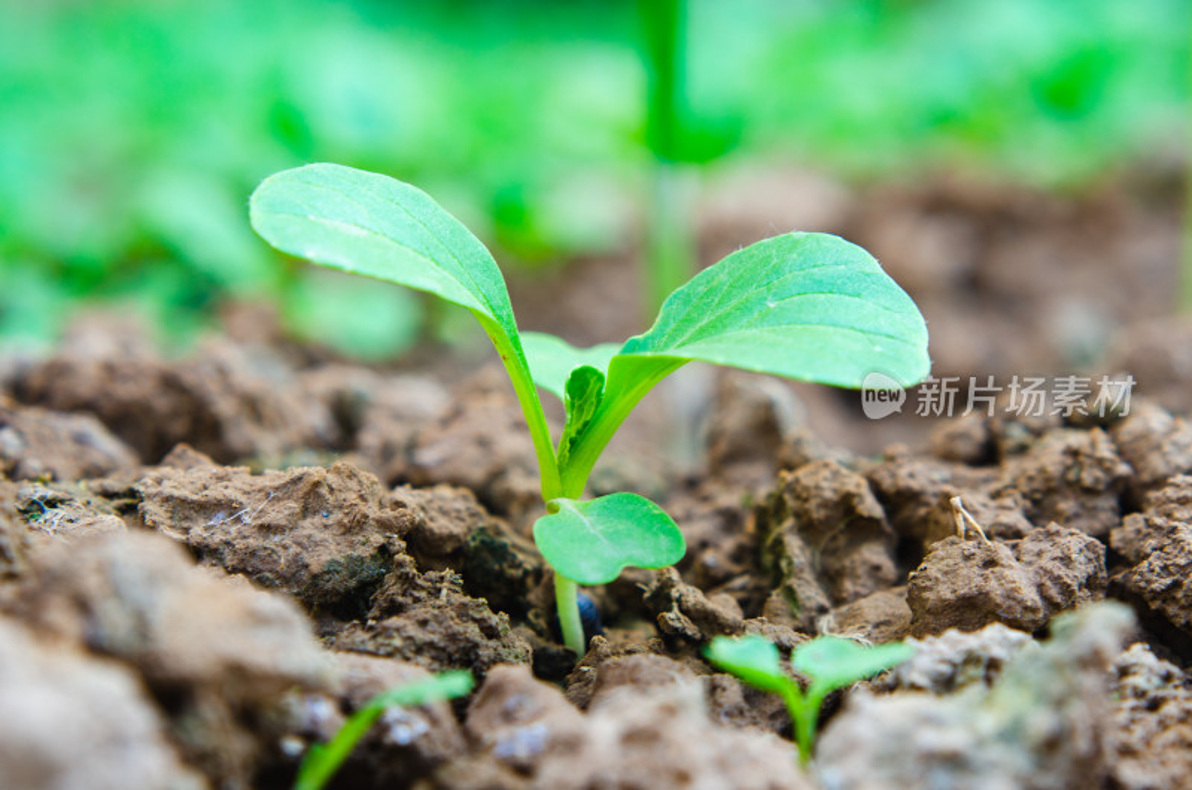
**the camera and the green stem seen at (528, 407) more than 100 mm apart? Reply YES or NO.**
YES

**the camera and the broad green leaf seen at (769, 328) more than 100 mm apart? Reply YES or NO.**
YES

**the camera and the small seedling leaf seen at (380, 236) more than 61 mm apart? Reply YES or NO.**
YES

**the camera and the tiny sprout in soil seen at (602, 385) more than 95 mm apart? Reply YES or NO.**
YES

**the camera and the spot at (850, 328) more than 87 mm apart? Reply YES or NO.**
YES

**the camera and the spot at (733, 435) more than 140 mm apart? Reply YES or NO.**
YES

